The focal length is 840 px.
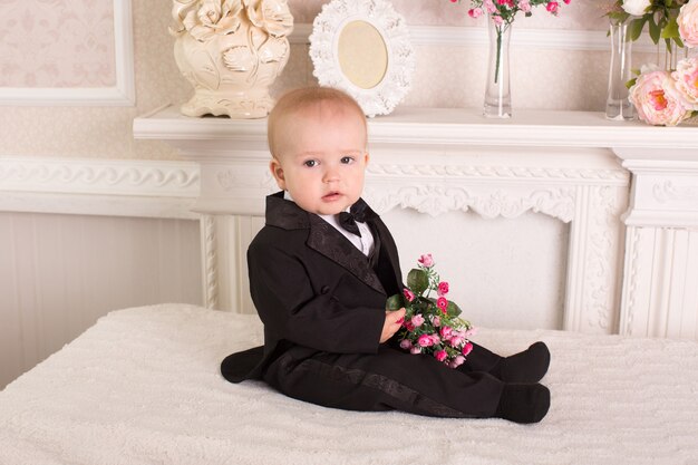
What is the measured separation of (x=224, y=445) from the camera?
60.9 inches

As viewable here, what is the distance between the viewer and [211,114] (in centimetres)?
233

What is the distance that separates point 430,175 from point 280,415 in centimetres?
95

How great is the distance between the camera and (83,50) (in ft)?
8.59

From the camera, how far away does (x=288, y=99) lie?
1.81m

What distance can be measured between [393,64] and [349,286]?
0.72 m

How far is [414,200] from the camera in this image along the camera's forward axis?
2.43m

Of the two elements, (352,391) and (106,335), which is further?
(106,335)

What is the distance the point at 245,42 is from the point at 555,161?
2.98ft

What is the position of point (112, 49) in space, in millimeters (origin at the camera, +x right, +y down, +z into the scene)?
(-738, -569, 2605)

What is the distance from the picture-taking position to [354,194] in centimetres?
185

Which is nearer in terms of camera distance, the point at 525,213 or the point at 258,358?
the point at 258,358

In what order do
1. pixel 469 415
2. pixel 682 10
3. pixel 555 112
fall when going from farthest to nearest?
1. pixel 555 112
2. pixel 682 10
3. pixel 469 415

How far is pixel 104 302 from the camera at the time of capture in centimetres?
287

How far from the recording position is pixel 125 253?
9.21 feet

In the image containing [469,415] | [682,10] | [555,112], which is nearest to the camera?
[469,415]

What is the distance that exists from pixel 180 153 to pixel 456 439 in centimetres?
126

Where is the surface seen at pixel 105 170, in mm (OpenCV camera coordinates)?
(-788, -202, 2707)

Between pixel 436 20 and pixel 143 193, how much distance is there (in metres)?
1.08

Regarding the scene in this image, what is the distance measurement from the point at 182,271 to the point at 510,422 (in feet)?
4.68

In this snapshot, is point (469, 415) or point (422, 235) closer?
point (469, 415)

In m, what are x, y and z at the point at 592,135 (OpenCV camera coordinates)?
(0.63, -0.25, 2.16)

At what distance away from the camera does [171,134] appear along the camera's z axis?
229cm
